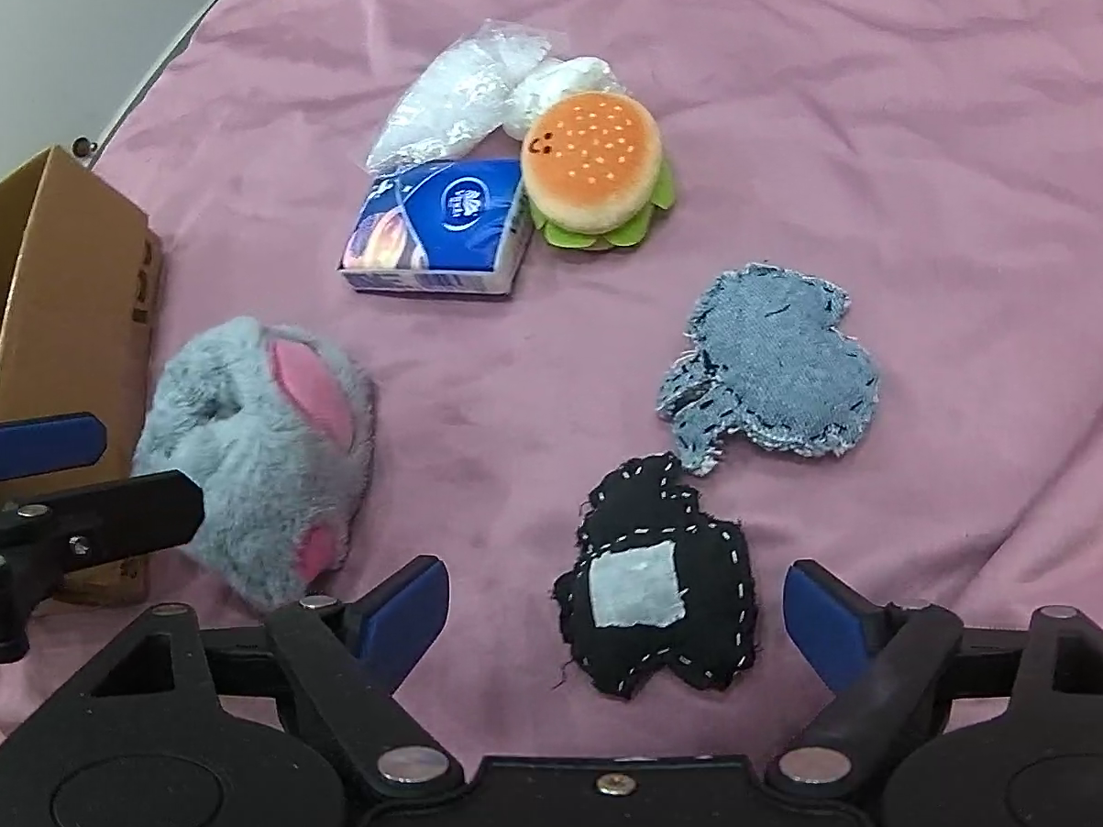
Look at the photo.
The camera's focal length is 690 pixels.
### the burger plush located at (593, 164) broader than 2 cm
yes

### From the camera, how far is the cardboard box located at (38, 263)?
20.9 cm

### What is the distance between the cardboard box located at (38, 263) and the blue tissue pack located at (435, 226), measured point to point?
18.2 cm

